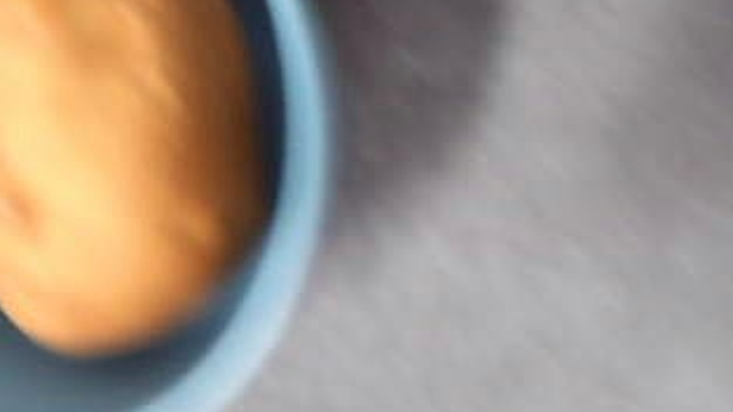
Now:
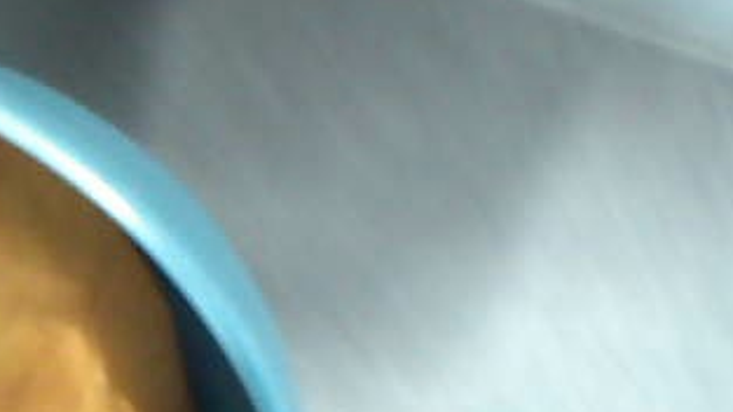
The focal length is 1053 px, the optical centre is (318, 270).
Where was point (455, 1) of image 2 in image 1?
out of view
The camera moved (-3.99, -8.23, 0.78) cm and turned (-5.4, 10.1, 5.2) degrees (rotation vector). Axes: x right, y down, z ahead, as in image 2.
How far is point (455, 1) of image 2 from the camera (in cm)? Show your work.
In image 1: out of view, so can't triangulate
Depth ≈ 17.4 cm
